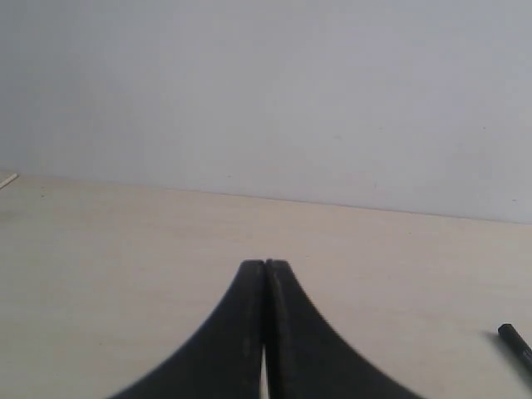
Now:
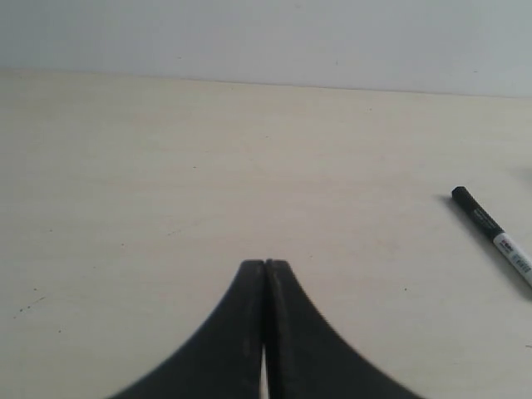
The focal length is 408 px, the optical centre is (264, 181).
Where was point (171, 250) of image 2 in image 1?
hidden
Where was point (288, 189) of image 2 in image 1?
[329, 314]
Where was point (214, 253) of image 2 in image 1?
hidden
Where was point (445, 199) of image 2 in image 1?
[490, 336]
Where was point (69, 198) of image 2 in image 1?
[120, 310]
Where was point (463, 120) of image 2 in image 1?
[506, 249]
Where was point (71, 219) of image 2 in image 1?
[121, 332]
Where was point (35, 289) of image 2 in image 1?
out of view
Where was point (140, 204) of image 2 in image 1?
[185, 320]
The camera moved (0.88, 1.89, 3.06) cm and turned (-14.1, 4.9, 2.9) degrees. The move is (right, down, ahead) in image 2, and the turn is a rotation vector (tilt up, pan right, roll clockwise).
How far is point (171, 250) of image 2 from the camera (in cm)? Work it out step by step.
Same point in image 1: hidden, so can't triangulate
Estimated depth ≈ 35.3 cm
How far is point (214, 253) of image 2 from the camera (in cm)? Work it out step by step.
Same point in image 1: hidden, so can't triangulate
Estimated depth ≈ 35.4 cm
